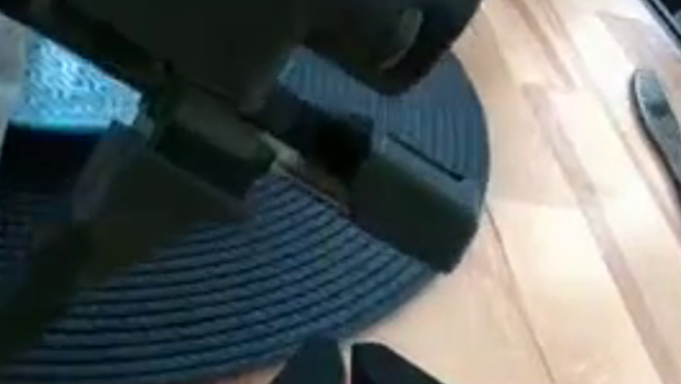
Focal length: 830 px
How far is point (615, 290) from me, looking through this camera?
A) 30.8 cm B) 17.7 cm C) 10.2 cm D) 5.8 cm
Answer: A
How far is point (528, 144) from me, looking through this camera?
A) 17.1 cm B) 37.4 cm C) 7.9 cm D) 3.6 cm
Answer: B
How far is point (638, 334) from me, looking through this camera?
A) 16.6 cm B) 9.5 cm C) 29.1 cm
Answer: C
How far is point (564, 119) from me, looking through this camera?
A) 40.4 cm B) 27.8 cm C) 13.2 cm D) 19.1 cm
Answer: A
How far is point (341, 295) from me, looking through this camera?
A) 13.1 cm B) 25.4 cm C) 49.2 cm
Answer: B
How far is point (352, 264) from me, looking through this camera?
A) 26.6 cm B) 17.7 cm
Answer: A
